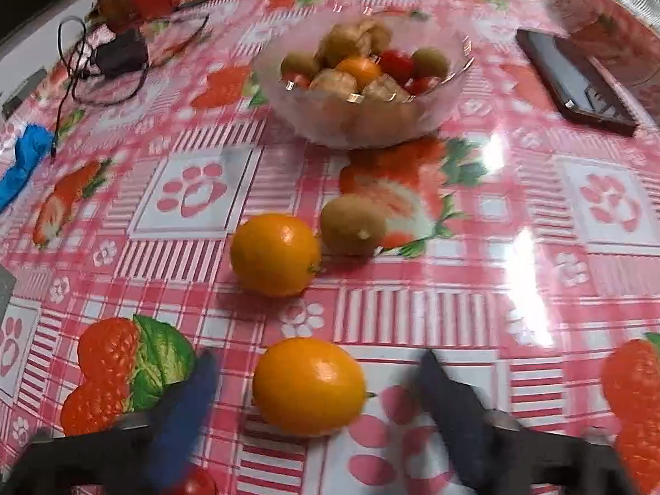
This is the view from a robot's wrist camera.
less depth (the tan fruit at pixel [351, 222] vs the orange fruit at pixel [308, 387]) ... orange fruit
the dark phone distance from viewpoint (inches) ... 7
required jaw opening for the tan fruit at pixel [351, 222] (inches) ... 1
